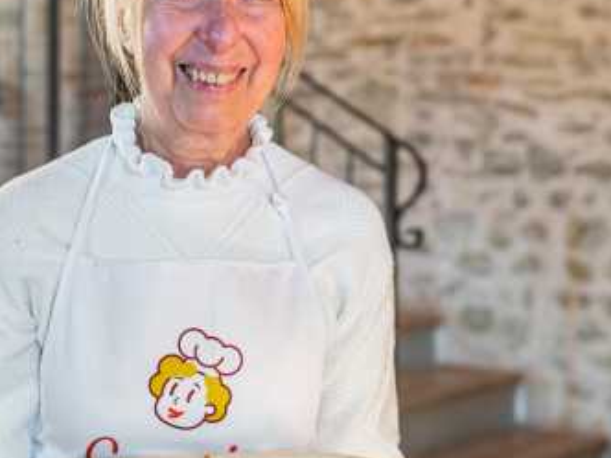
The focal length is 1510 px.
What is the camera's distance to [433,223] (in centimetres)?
638

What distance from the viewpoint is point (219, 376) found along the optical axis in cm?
155

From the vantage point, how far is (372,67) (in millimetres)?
6544

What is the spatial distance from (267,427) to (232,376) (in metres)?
0.07

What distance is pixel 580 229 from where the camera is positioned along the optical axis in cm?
605

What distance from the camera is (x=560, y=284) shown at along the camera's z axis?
20.0 ft

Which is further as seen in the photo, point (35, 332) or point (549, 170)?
point (549, 170)

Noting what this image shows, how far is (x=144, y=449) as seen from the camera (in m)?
1.55

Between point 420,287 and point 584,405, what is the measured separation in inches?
33.7

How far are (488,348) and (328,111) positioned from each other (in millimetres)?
1250

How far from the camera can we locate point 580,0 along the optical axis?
6.02 meters

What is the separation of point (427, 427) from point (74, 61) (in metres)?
3.19

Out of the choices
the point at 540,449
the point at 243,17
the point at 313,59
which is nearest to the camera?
the point at 243,17

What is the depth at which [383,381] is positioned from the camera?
1634 mm

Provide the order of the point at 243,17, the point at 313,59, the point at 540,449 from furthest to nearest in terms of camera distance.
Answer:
the point at 313,59 > the point at 540,449 > the point at 243,17

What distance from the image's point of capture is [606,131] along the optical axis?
5976 millimetres

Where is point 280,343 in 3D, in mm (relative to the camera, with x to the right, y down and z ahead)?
(-26, 118, 1557)

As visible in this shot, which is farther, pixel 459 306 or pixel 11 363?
pixel 459 306

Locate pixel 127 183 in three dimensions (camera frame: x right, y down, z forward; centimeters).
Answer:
(-19, -5, 160)

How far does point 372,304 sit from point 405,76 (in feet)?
16.1

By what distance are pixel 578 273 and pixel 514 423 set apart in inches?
25.9

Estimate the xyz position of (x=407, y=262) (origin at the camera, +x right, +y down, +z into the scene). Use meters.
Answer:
(0.43, 0.14, 6.47)

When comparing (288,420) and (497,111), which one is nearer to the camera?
(288,420)
